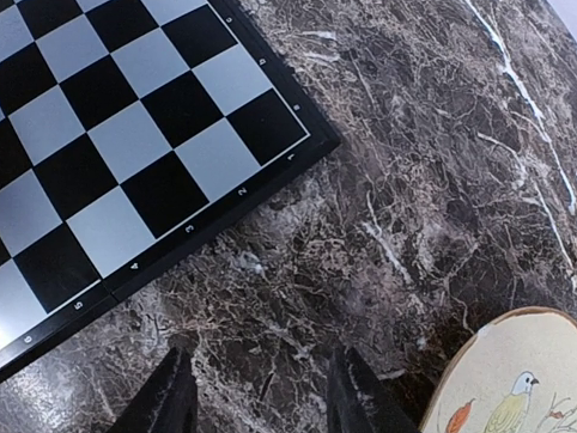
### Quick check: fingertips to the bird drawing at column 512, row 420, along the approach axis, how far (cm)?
4.7 cm.

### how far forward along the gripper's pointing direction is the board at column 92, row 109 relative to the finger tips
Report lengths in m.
0.122 m.

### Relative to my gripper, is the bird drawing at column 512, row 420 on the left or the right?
Right.

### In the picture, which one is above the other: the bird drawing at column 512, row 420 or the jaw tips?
The jaw tips.

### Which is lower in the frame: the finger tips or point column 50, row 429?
Point column 50, row 429.

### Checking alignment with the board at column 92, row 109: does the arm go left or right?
Left.

